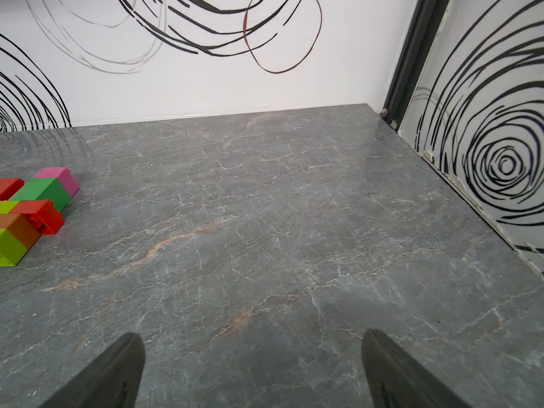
The pink brick located at column 48, row 172 sits 33.1 cm from the gripper's fingertips.
The separation between the fingertips and the lego located at column 13, row 223 measures 27.5 cm.
